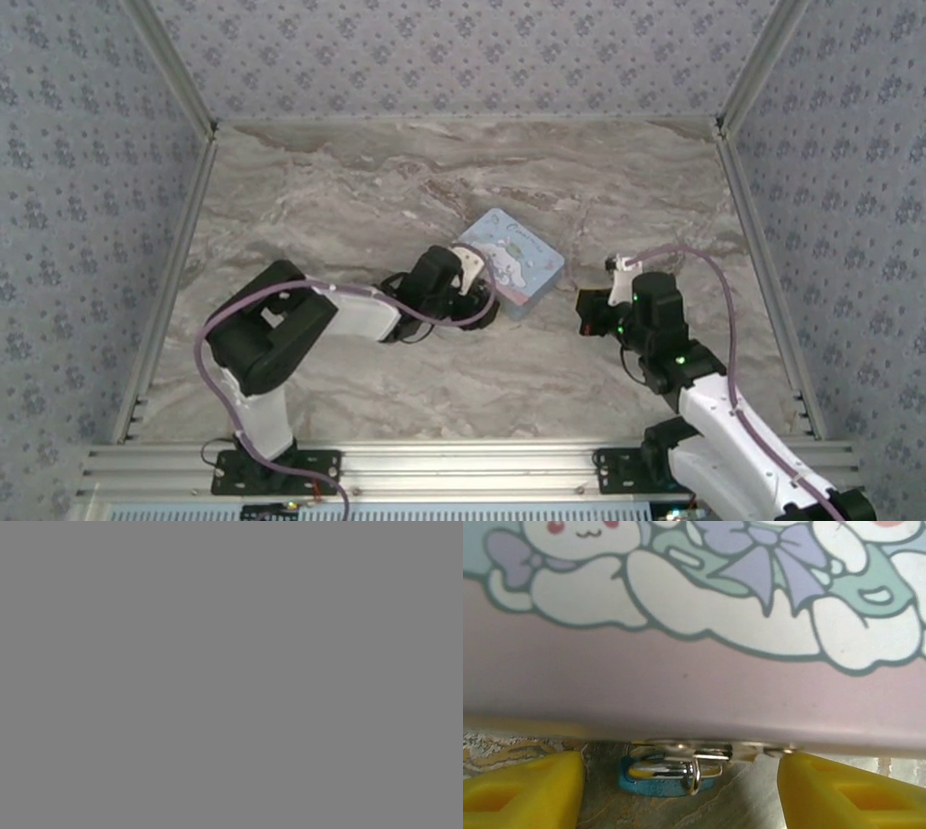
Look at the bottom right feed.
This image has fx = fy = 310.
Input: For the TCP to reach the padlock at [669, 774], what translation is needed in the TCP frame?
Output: 0.003 meters left, 0.006 meters down and 0.002 meters forward to get there.
